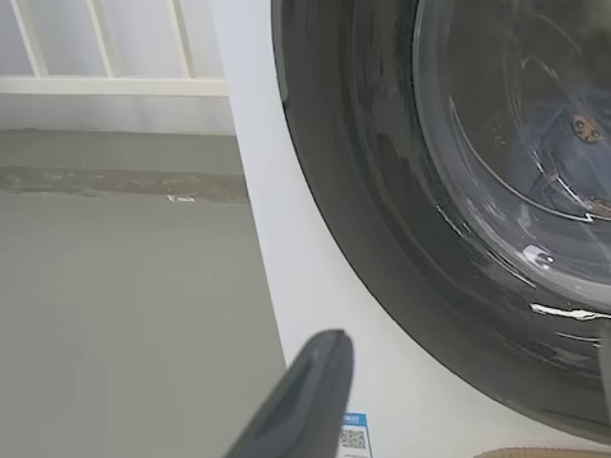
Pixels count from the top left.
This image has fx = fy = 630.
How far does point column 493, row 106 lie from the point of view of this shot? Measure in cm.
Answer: 43.2 cm, roughly.
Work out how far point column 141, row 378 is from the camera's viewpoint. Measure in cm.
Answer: 91.8 cm from the camera.
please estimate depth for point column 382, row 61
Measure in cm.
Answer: I'd estimate 42.2 cm.
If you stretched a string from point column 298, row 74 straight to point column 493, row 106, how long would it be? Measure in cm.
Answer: The distance is about 13.7 cm.
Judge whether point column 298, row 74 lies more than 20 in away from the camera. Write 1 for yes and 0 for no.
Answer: 0
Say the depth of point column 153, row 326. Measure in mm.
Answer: I'd estimate 1030 mm.
